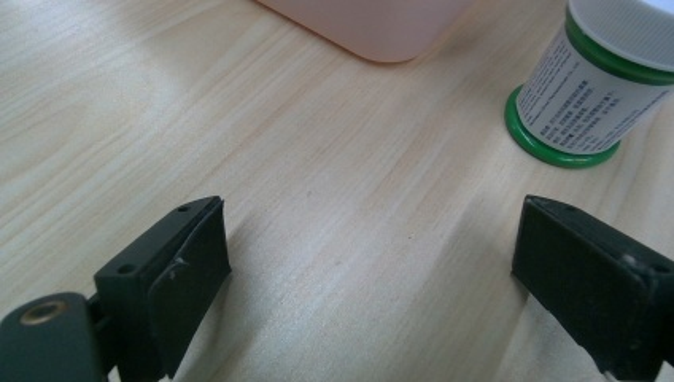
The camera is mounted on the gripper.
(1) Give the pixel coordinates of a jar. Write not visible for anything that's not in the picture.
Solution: (598,80)
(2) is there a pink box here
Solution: yes
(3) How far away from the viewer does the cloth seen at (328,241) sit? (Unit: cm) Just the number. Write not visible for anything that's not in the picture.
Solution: not visible
